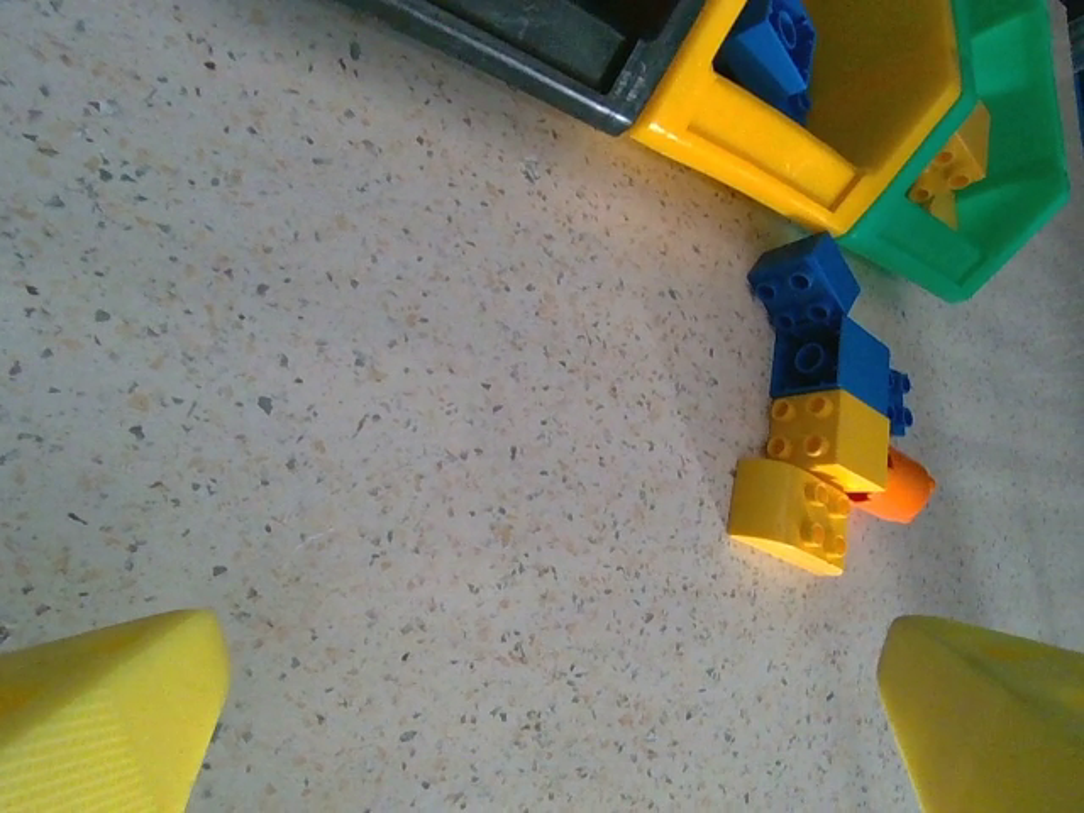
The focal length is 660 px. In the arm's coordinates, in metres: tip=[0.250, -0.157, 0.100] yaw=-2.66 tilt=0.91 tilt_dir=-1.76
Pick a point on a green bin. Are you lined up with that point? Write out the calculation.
Green bin: at (1000, 187)
Where the gripper would land if it went straight down: (328, 597)
Gap right in the image ≈ 0.306 m
Gap up in the image ≈ 0.189 m
Image right, in the arm's axes = (cos(yaw), sin(yaw)) = (cos(-2.66), sin(-2.66)) = (-0.886, -0.463)
Image up, in the arm's axes = (-sin(yaw), cos(yaw)) = (0.463, -0.886)
Move = gap right * image right + gap up * image up = 0.306 * (-0.886, -0.463) + 0.189 * (0.463, -0.886) = (-0.184, -0.309) m
Target = tip + move = (0.250, -0.157) + (-0.184, -0.309) = (0.066, -0.466) m
Length of the move = sqrt((-0.184)^2 + (-0.309)^2) = 0.360 m
Lined up (within 0.02 m)? 0.360 >= 0.02, so no
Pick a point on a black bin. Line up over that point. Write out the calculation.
Black bin: at (508, 43)
Where the gripper would land if it went straight down: (328, 597)
Gap right in the image ≈ 0.026 m
Gap up in the image ≈ 0.148 m
Image right, in the arm's axes = (cos(yaw), sin(yaw)) = (cos(-2.66), sin(-2.66)) = (-0.886, -0.463)
Image up, in the arm's axes = (-sin(yaw), cos(yaw)) = (0.463, -0.886)
Move = gap right * image right + gap up * image up = 0.026 * (-0.886, -0.463) + 0.148 * (0.463, -0.886) = (0.045, -0.143) m
Target = tip + move = (0.250, -0.157) + (0.045, -0.143) = (0.295, -0.300) m
Length of the move = sqrt(0.045^2 + (-0.143)^2) = 0.150 m
Lined up before moving (within 0.02 m)? 0.150 >= 0.02, so no
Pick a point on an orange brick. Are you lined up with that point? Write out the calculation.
Orange brick: at (905, 492)
Where the gripper would land if it went straight down: (328, 597)
Gap right in the image ≈ 0.238 m
Gap up in the image ≈ 0.034 m
Image right, in the arm's axes = (cos(yaw), sin(yaw)) = (cos(-2.66), sin(-2.66)) = (-0.886, -0.463)
Image up, in the arm's axes = (-sin(yaw), cos(yaw)) = (0.463, -0.886)
Move = gap right * image right + gap up * image up = 0.238 * (-0.886, -0.463) + 0.034 * (0.463, -0.886) = (-0.195, -0.140) m
Target = tip + move = (0.250, -0.157) + (-0.195, -0.140) = (0.055, -0.297) m
Length of the move = sqrt((-0.195)^2 + (-0.140)^2) = 0.240 m
Lined up (within 0.02 m)? 0.240 >= 0.02, so no
